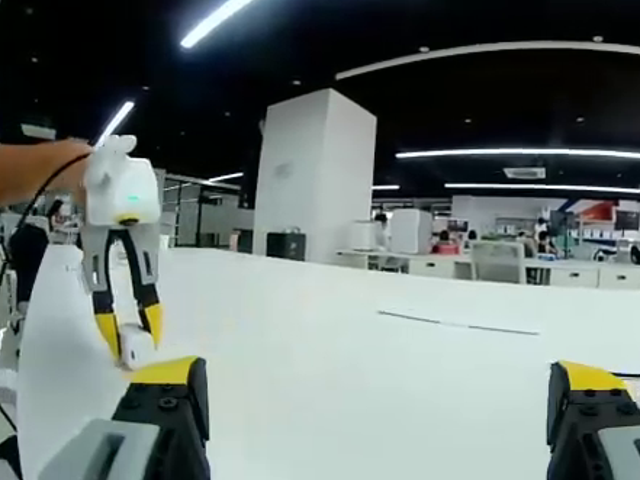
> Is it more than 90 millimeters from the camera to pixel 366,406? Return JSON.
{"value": true}
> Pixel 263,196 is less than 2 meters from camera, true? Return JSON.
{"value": false}
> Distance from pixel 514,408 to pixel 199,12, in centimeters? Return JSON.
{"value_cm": 320.5}
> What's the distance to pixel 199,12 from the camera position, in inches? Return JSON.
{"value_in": 82.0}
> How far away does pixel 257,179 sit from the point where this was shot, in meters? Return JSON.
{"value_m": 3.819}
